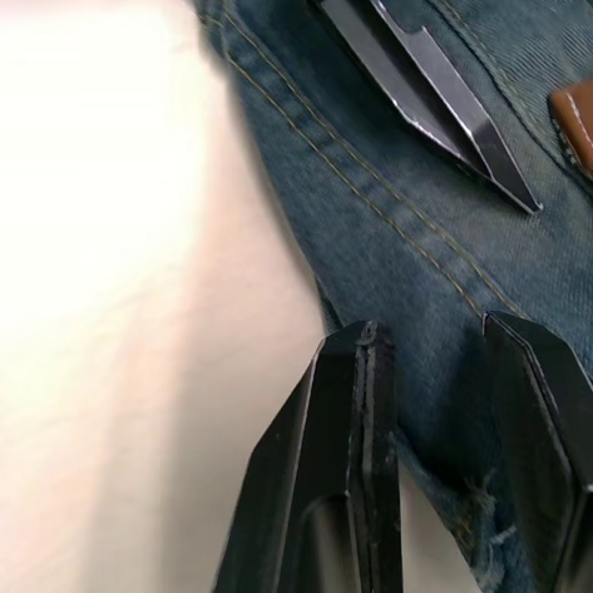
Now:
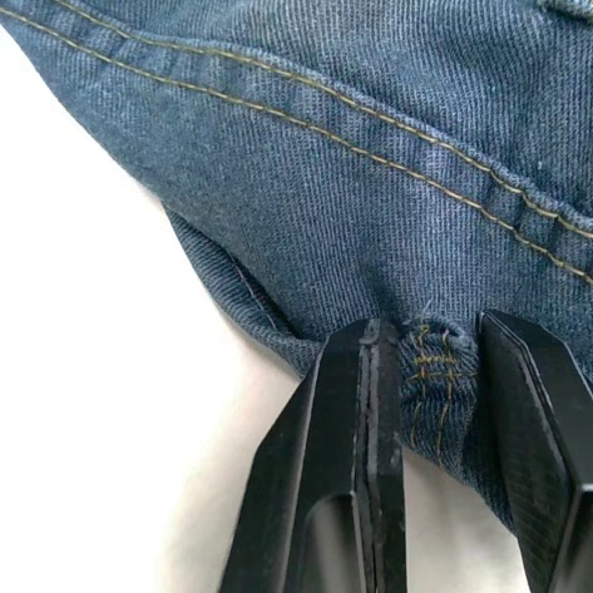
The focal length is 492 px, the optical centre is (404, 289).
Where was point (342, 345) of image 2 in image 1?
on the gripper
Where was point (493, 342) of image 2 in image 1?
on the gripper
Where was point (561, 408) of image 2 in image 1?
on the gripper
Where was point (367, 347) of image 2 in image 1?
on the gripper
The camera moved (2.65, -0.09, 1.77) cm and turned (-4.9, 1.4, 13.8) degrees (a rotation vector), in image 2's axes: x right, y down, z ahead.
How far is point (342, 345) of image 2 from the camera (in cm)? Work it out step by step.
In image 1: it moves with the camera, so can't triangulate
Depth ≈ 8.4 cm
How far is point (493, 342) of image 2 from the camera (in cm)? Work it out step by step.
In image 1: it moves with the camera, so can't triangulate
Depth ≈ 8.7 cm
